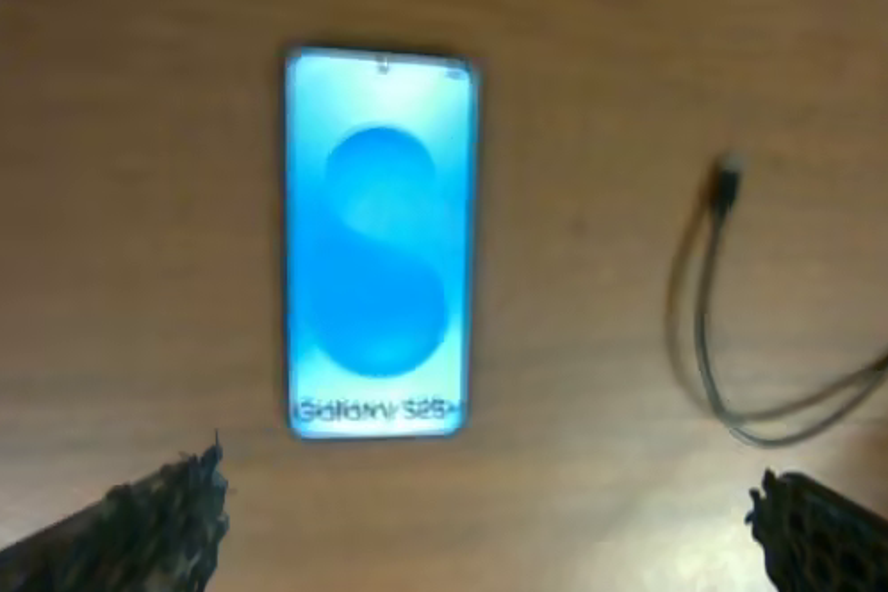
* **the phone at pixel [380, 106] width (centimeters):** 7.6
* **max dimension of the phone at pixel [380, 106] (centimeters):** 16.2
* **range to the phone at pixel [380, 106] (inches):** 9.2
